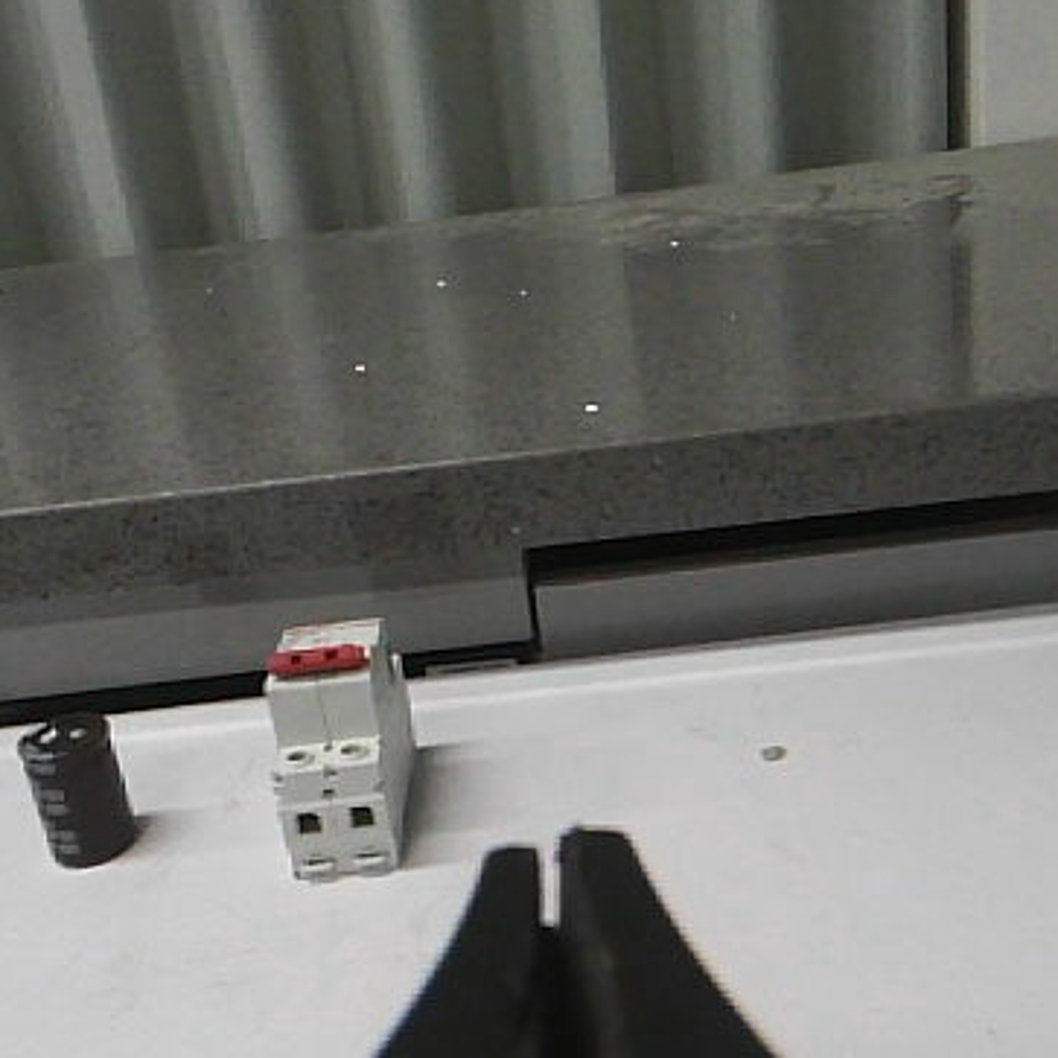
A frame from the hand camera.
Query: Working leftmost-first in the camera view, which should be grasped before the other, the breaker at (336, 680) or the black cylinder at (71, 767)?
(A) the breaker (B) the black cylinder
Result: B
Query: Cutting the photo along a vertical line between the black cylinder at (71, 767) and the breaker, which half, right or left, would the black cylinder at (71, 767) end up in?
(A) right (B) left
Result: B
